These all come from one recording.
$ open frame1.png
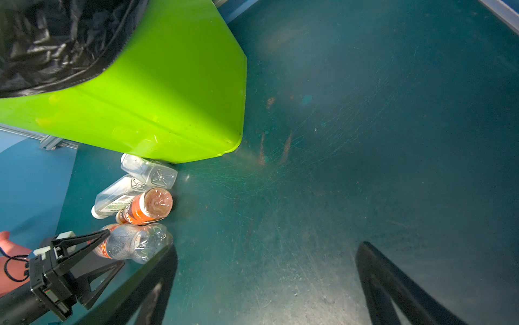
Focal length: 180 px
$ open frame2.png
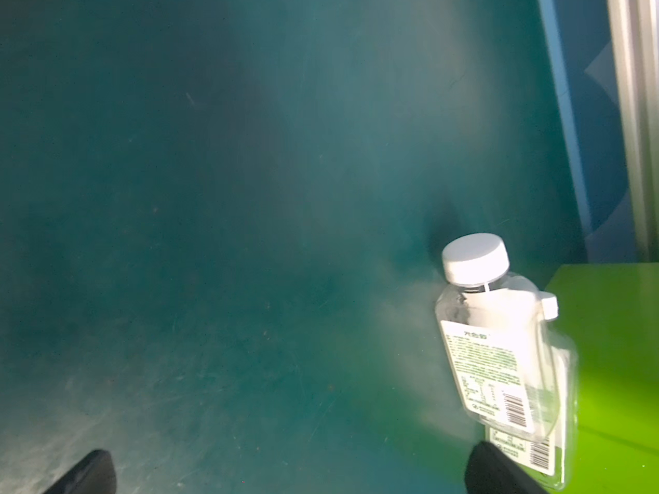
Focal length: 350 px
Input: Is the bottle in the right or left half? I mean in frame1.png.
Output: left
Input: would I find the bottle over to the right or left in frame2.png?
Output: right
